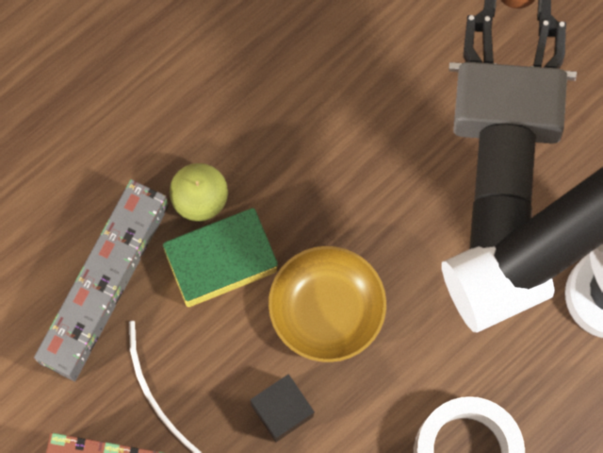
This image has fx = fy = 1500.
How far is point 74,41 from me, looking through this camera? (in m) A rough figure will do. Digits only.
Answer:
1.6
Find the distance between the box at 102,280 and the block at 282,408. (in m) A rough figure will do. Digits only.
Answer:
0.2
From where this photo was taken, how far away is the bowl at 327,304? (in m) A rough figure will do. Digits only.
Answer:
1.6
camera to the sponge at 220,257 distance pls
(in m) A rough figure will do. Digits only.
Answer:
1.6
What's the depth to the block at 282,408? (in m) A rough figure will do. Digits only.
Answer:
1.5
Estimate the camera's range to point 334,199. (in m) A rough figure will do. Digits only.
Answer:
1.6
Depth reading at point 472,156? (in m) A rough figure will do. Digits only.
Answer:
1.6
